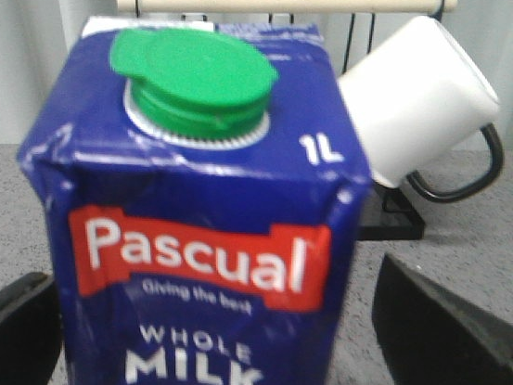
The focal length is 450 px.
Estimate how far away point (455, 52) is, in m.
0.279
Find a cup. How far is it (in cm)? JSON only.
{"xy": [416, 96], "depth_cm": 28.3}
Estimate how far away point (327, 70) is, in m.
0.120
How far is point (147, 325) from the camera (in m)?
0.110
